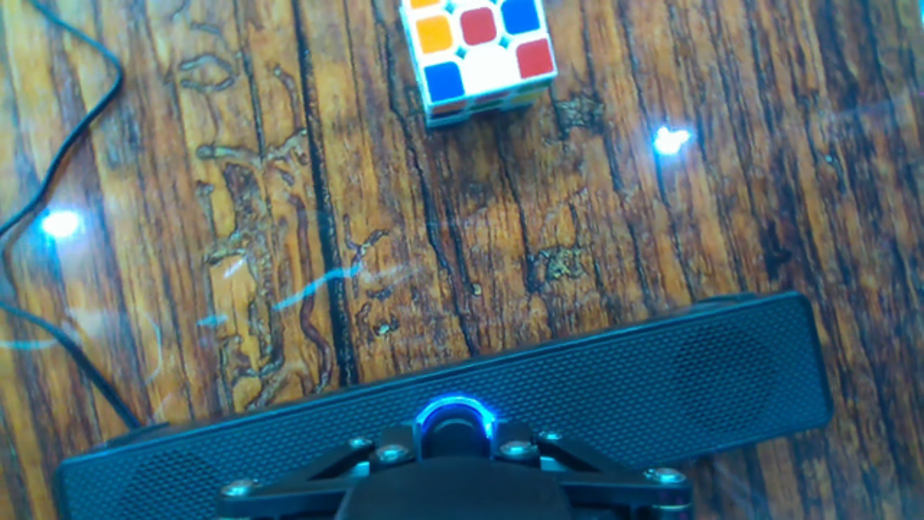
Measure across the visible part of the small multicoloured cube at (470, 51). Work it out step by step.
True span ~ 5.6 cm
Edge pixels: (415, 65), (548, 32)
Span in pixels = sqrt((548 - 415)**2 + (65 - 32)**2) = 137 px
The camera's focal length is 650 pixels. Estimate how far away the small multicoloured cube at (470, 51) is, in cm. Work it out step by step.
Distance from the camera = focal length * true span / span in pixels = 650 * 5.6 / 137 = 26.6 cm
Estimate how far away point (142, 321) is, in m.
0.320
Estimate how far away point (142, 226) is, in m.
0.318
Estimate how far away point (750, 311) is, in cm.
28.2
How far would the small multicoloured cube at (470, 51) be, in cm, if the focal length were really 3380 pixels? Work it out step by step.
Distance from the camera = focal length * true span / span in pixels = 3380 * 5.6 / 137 = 138.2 cm
